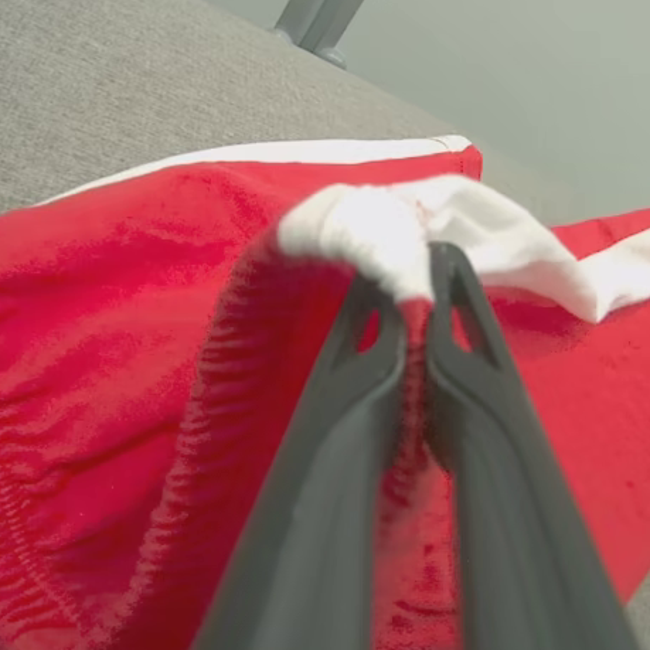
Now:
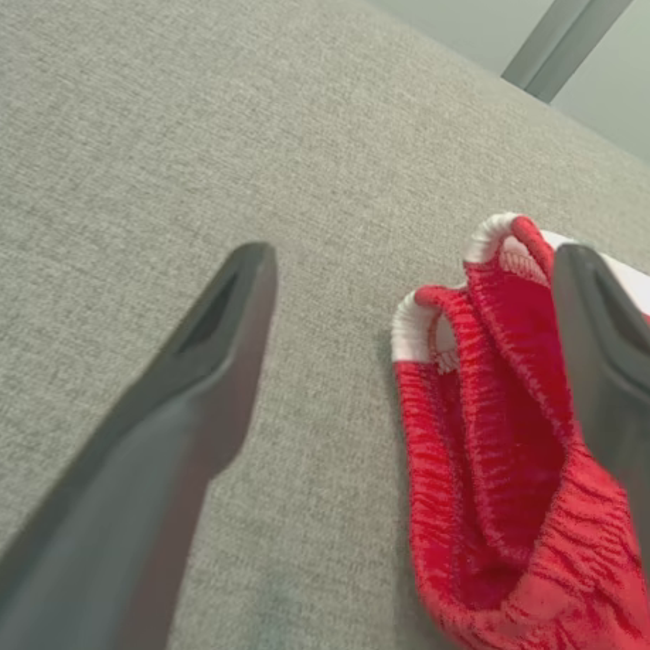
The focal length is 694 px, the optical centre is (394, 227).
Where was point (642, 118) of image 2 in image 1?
[430, 59]
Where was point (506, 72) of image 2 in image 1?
[286, 19]
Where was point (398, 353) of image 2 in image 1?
hidden
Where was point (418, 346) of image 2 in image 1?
hidden
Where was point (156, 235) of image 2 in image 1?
out of view
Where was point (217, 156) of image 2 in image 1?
out of view
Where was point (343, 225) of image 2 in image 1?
out of view
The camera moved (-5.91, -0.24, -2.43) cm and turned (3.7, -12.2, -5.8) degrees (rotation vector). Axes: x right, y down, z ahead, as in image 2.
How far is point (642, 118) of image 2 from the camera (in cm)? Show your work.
In image 1: (430, 59)
Lens distortion: small
With the camera's turn undone = (430, 59) rotated by (-3.7, 12.2, 5.8) degrees = (596, 113)
Shift in x = 596 - 642 = -46 px
Pixels from centre = 596 - 394 = 202 px
Depth = (focal length * move right - pixels from centre * move ahead) / shift = (694 * (-5.91) - 202 * (-2.43)) / (-46) = (-4101.54 - (-490.86)) / (-46) = -3610.68 / (-46) = 78.5 cm
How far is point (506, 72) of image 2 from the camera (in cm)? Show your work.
In image 1: (286, 19)
Lens distortion: small
With the camera's turn undone = (286, 19) rotated by (-3.7, 12.2, 5.8) degrees = (454, 66)
Shift in x = 454 - 506 = -52 px
Pixels from centre = 454 - 394 = 60 px
Depth = (focal length * move right - pixels from centre * move ahead) / shift = (694 * (-5.91) - 60 * (-2.43)) / (-52) = (-4101.54 - (-145.8)) / (-52) = -3955.74 / (-52) = 76.1 cm
